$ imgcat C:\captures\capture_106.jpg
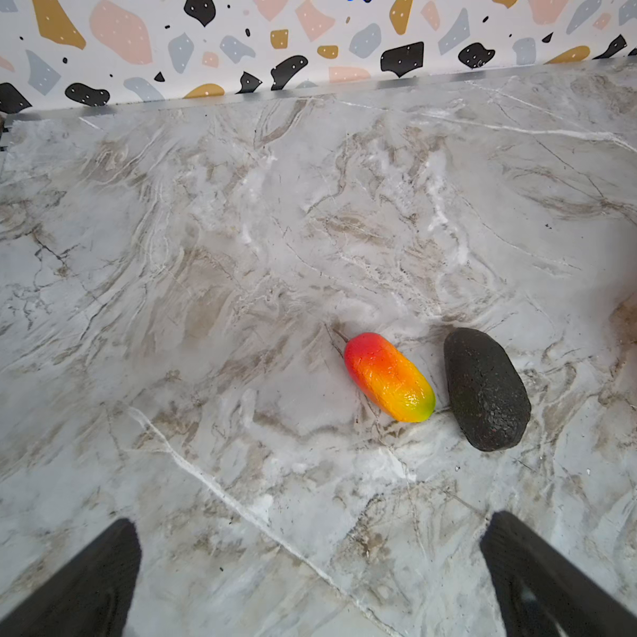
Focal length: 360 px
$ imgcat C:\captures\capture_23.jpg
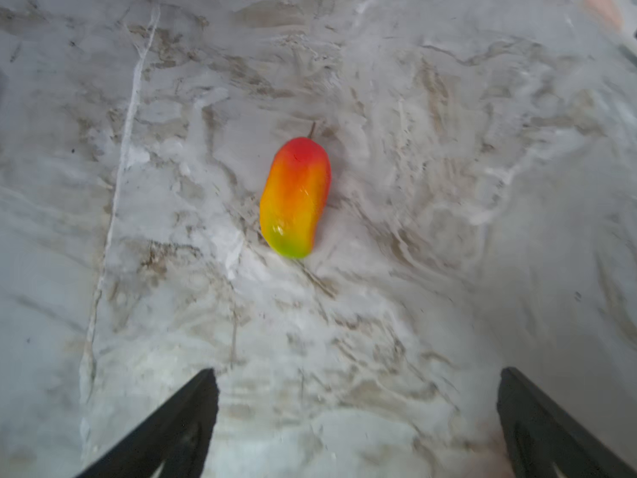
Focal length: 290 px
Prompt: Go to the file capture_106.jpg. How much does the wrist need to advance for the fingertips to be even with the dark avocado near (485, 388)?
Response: 150 mm

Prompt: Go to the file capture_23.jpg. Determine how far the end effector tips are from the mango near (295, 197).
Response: 121 mm

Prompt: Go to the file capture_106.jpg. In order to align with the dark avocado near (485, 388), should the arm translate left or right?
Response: Right

